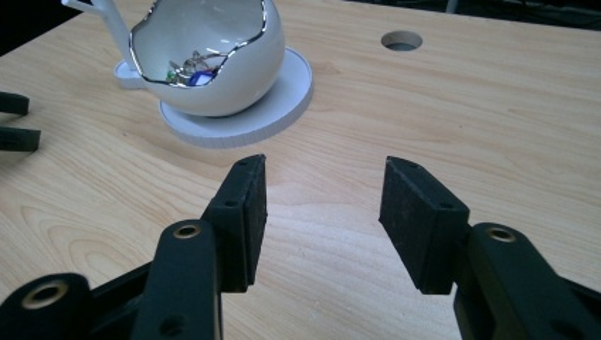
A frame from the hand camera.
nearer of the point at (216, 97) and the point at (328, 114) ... point at (216, 97)
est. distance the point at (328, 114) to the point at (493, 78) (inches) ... 7.0
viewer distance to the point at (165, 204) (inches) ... 10.3
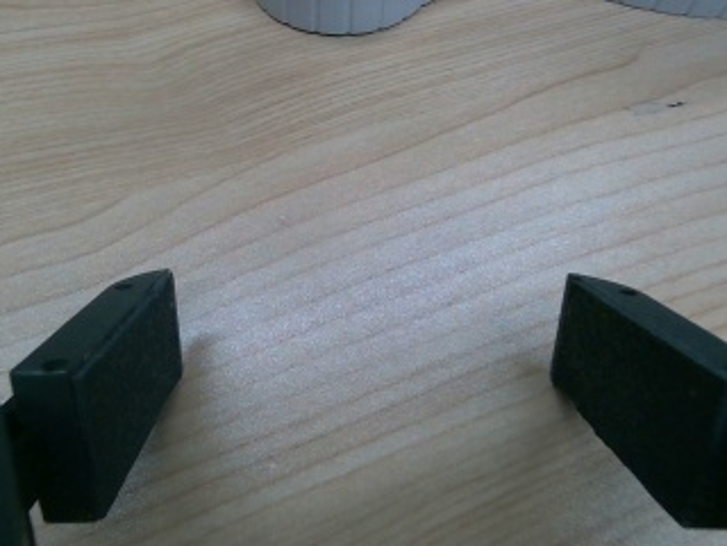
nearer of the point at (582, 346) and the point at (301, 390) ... point at (582, 346)
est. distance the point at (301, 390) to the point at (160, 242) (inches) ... 2.5
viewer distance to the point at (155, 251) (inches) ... 5.7
